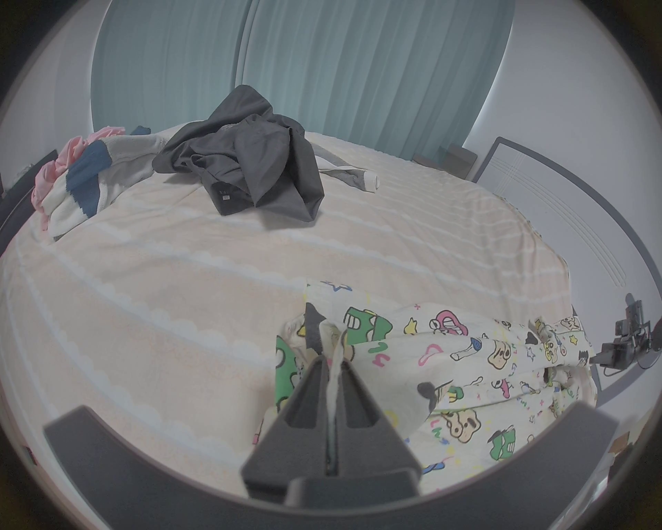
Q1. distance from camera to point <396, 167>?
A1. 0.72 m

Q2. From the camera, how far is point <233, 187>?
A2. 0.23 m

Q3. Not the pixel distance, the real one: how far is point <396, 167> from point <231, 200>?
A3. 0.74 m

